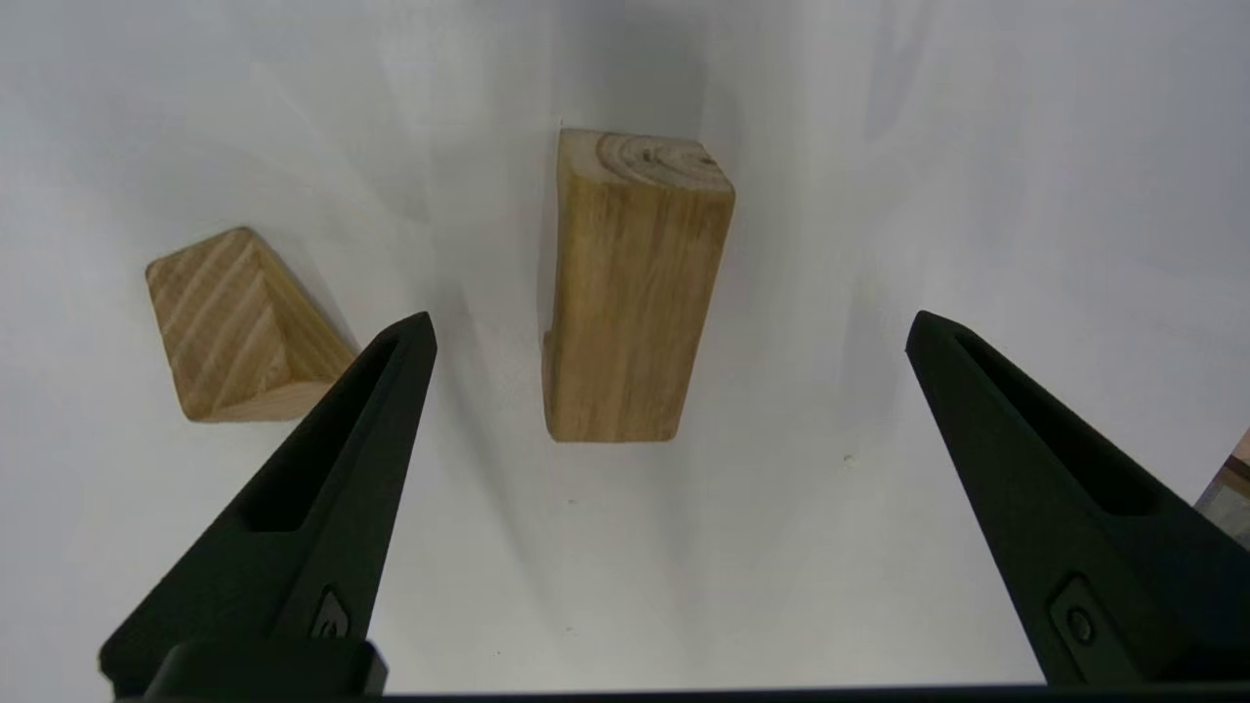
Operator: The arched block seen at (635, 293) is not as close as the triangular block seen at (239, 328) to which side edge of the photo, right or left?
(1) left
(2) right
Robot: (1)
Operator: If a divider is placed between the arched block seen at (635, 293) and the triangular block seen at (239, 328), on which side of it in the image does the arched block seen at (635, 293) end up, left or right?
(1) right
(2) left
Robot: (1)
